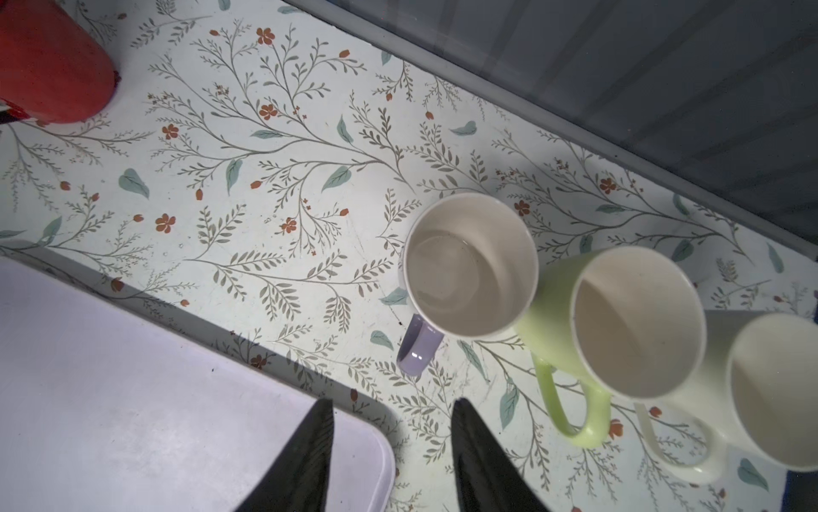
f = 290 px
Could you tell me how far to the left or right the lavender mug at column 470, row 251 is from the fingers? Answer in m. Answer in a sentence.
To line the gripper up with the lavender mug at column 470, row 251, it needs to move 0.074 m right.
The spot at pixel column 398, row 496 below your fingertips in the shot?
Yes.
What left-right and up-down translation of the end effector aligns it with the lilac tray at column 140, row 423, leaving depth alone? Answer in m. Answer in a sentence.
To aim the arm at the lilac tray at column 140, row 423, jog it 0.200 m left and 0.131 m down.
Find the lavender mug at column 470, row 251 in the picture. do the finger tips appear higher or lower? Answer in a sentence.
In the picture, the finger tips appear lower than the lavender mug at column 470, row 251.
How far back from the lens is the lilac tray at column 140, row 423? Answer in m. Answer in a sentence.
The camera sees the lilac tray at column 140, row 423 at a depth of 0.228 m.
